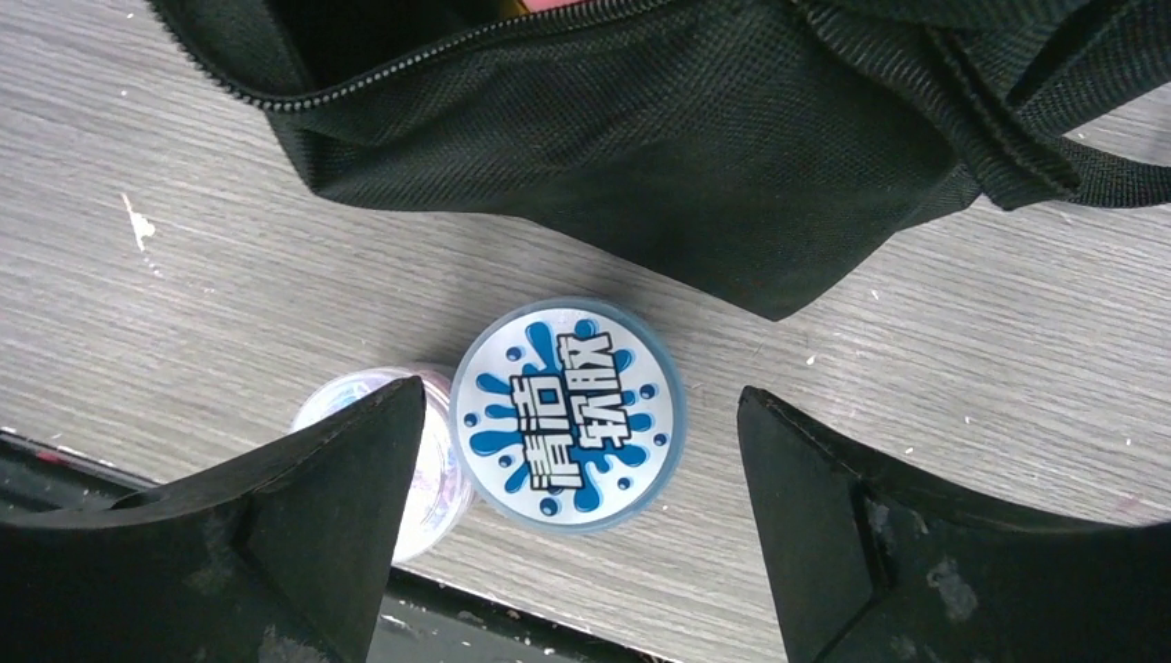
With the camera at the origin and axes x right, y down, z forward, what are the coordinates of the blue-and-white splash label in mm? (-6, 18, 160)
